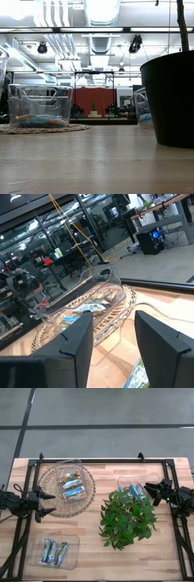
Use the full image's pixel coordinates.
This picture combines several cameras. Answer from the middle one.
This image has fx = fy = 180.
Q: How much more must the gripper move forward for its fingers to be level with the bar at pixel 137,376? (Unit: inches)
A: It's 3.7 inches.
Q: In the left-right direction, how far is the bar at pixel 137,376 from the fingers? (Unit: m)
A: From here, 0.041 meters right.
